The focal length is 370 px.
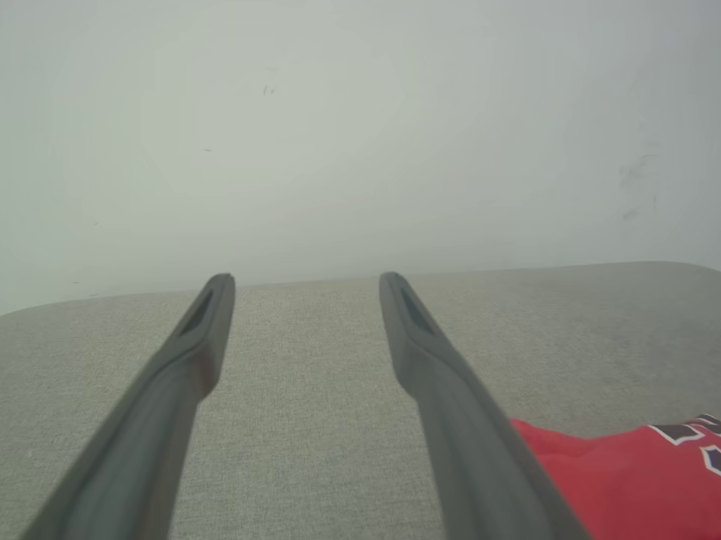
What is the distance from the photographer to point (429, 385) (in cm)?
7.7

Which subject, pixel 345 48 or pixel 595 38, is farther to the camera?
pixel 595 38

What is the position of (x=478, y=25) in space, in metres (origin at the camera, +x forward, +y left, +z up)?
(0.594, -0.191, 0.397)

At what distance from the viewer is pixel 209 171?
0.591 metres

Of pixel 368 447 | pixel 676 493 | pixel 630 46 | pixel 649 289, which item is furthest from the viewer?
pixel 630 46

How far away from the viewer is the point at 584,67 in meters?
0.662

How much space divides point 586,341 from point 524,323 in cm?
5.7

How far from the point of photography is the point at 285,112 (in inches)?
22.87

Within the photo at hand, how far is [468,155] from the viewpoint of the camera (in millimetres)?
679

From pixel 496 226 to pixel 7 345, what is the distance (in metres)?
0.777

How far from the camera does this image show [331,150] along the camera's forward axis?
0.621 metres

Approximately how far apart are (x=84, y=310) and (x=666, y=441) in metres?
0.560

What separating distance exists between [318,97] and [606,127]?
0.546 metres

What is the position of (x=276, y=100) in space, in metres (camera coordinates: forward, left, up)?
(0.570, 0.134, 0.273)

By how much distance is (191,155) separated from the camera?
575mm

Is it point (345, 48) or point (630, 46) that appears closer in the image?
point (345, 48)

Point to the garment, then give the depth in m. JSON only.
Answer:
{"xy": [653, 473], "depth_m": 0.213}

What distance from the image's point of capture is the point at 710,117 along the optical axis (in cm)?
76.2
